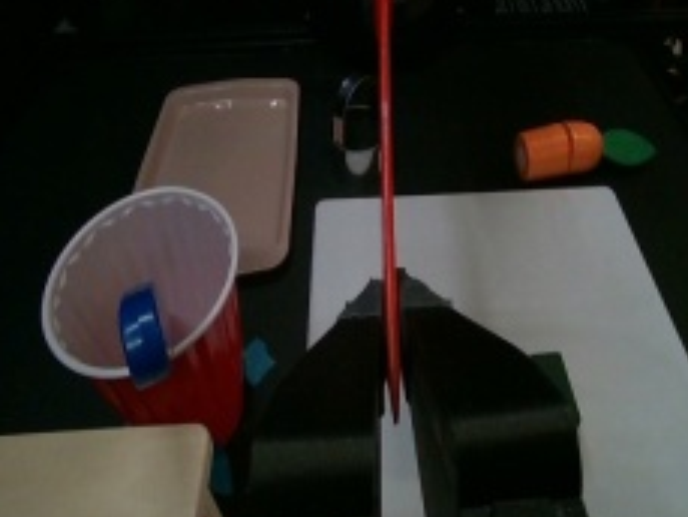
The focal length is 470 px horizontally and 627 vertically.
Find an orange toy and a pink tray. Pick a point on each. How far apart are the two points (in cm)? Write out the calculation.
Orange toy: pixel (554, 151), depth ~ 44.0 cm
Pink tray: pixel (232, 145), depth ~ 51.8 cm
Offset across the image ~ 33.1 cm
Depth offset = 51.8 - 44.0 = 7.8 cm
Total distance = sqrt(offset across the image**2 + depth offset**2) = sqrt(33.1**2 + 7.8**2) = 34.0 cm
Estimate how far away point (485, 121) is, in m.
0.523
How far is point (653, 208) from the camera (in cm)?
42.9
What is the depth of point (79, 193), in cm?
48.6
